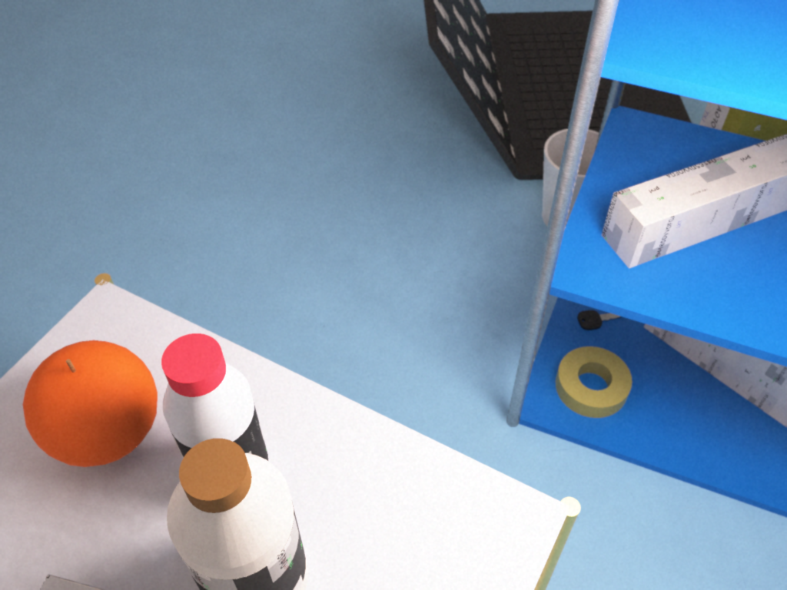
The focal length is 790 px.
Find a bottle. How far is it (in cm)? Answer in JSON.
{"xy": [235, 521], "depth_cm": 35.5}
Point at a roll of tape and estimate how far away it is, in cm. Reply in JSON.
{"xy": [587, 396], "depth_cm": 73.4}
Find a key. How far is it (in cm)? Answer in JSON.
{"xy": [593, 319], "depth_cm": 81.0}
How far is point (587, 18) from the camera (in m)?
1.157
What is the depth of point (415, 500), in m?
0.482
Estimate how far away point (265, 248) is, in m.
0.891
